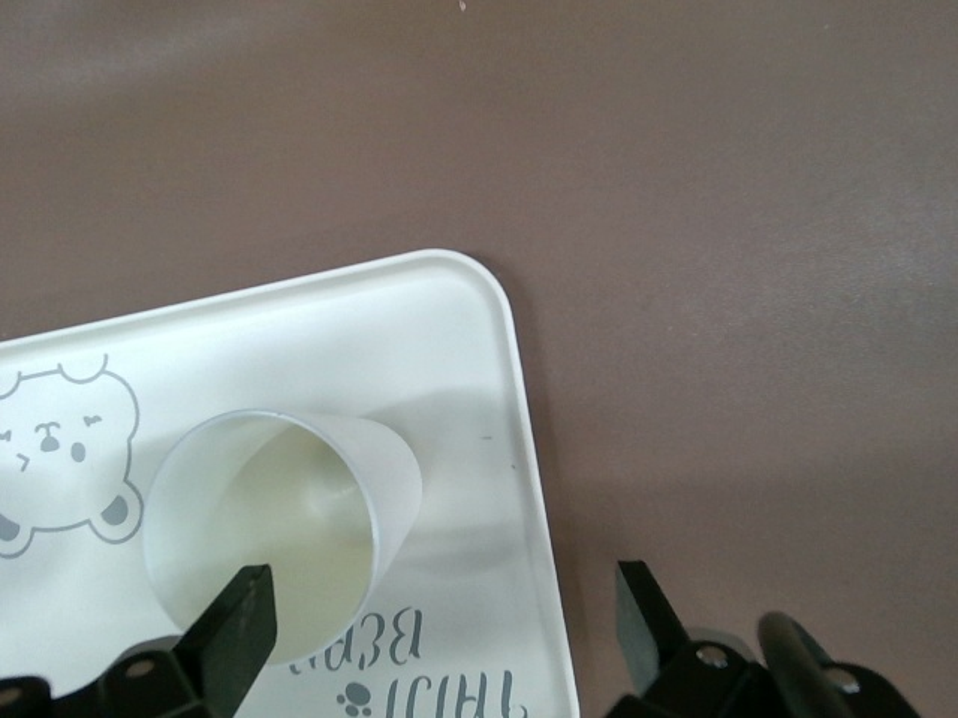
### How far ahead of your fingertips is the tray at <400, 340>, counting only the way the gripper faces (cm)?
Roughly 9.2 centimetres.

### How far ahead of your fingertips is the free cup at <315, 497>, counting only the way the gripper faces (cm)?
Roughly 9.0 centimetres.

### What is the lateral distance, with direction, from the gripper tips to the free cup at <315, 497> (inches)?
2.4 inches left to line up with the free cup at <315, 497>.

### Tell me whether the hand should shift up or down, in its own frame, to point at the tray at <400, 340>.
For pointing at the tray at <400, 340>, the required vertical shift in the gripper's frame is up.

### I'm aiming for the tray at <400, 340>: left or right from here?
Easy: left.

